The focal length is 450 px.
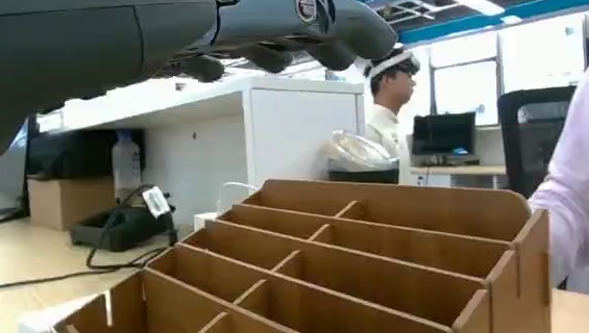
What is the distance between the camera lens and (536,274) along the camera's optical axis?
0.200 meters

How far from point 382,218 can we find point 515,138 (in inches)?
31.12

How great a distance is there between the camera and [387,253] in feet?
0.765

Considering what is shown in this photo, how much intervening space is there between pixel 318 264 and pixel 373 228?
35 mm

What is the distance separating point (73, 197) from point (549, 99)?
106.0 centimetres

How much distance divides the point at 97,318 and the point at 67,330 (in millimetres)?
20

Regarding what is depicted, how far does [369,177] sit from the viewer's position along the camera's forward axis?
0.531 meters

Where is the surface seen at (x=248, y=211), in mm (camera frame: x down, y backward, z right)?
(31, -309, -32)

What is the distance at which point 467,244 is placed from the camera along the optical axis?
0.201 meters

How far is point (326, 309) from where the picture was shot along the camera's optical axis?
19.7cm

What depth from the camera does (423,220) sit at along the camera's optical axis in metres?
0.244

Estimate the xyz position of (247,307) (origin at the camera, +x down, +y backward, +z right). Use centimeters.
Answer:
(6.8, -21.6, -2.3)

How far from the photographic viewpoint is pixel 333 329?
0.639 feet

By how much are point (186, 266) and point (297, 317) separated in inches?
3.95

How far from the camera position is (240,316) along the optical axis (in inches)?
7.92

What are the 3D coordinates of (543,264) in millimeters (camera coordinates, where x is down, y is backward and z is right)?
(43, -204, 110)

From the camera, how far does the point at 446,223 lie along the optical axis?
23.5cm
